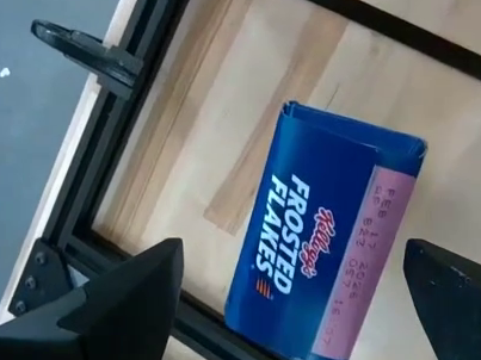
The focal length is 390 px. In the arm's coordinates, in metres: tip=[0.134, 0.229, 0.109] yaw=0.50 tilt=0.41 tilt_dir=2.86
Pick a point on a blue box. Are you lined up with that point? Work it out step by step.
Blue box: pixel (327, 253)
Going straight down, the gripper lands at: (299, 257)
Gap right in the image ≈ 0.009 m
Gap up in the image ≈ 0.004 m
Image right, in the arm's axes = (cos(yaw), sin(yaw)) = (cos(0.50), sin(0.50)) = (0.878, 0.479)
Image up, in the arm's axes = (-sin(yaw), cos(yaw)) = (-0.479, 0.878)
Move = gap right × image right + gap up × image up = 0.009 × (0.878, 0.479) + 0.004 × (-0.479, 0.878) = (0.006, 0.008) m
Goal = tip + move = (0.134, 0.229) + (0.006, 0.008) = (0.140, 0.237) m
Distance to move = √(0.006² + 0.008²) = 0.010 m
Lined up (within 0.02 m)? 0.010 < 0.02, so yes
